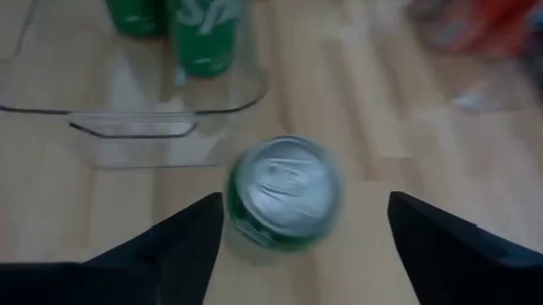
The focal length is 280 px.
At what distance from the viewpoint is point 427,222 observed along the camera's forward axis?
0.080 metres

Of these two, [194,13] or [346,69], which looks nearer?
[194,13]

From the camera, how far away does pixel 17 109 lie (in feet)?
0.853

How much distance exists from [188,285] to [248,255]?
173 mm

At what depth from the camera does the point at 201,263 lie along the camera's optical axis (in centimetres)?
8.3

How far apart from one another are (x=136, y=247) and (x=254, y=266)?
0.189 meters

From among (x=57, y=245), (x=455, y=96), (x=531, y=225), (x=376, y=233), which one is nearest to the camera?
(x=57, y=245)

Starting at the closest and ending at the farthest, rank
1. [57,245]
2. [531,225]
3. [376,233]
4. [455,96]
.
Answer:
[57,245] → [376,233] → [531,225] → [455,96]

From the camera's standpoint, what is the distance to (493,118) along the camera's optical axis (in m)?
0.366

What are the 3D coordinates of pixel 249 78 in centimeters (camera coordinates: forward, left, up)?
(32.4, 2.5, 8.4)

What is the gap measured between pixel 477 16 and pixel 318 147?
347mm

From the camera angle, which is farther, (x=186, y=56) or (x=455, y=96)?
(x=455, y=96)

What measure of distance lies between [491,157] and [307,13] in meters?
0.298

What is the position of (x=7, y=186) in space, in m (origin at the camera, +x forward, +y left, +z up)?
(0.230, 0.217, -0.028)

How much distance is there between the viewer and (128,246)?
0.212 ft

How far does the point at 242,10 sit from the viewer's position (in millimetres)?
370

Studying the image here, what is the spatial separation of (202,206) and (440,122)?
348 millimetres

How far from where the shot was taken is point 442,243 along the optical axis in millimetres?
74

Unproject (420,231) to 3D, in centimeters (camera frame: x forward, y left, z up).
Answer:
(8.2, -4.4, -2.3)

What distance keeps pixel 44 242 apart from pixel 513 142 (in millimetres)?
511

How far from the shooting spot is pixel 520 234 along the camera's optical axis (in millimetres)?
297

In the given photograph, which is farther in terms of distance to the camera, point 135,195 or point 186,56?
point 186,56

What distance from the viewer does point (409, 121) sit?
1.110 feet
